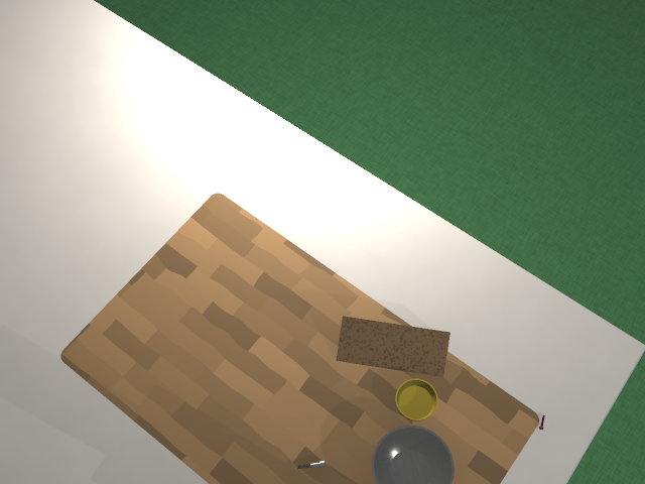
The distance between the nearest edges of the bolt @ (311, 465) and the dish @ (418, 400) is 116 millimetres.
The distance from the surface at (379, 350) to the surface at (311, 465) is 177 millimetres.
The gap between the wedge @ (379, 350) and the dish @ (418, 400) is 16 millimetres.
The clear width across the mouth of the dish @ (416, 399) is 52 millimetres.
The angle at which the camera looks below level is 63 degrees.
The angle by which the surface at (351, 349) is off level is 33 degrees.
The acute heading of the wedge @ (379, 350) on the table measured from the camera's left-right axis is 9 degrees.
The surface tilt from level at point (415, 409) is 0 degrees.
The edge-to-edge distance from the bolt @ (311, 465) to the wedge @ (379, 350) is 135 millimetres.
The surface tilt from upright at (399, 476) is 90 degrees.
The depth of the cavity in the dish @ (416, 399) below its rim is 14 millimetres.
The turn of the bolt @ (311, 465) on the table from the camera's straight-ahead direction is 83 degrees.
